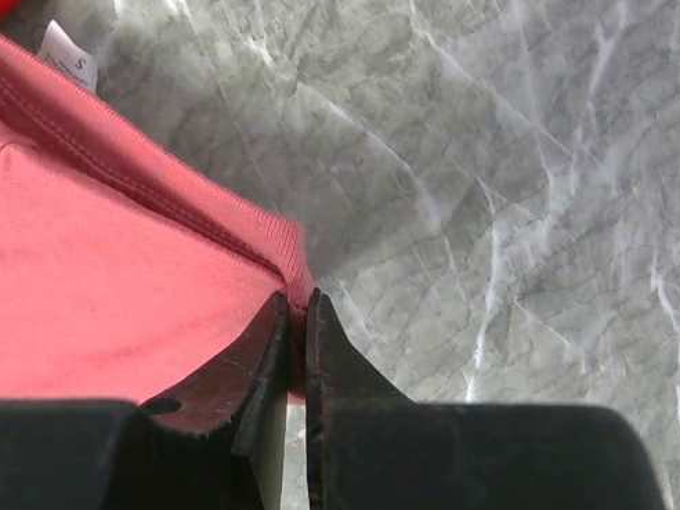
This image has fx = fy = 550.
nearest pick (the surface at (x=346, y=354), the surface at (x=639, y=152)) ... The surface at (x=346, y=354).
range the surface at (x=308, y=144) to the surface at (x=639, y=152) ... 10.4 cm.
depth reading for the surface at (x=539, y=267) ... 18.6 cm.
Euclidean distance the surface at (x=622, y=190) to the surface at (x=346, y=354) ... 12.5 cm.
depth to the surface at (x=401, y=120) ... 16.8 cm.
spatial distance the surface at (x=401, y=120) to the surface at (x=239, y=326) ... 8.1 cm.
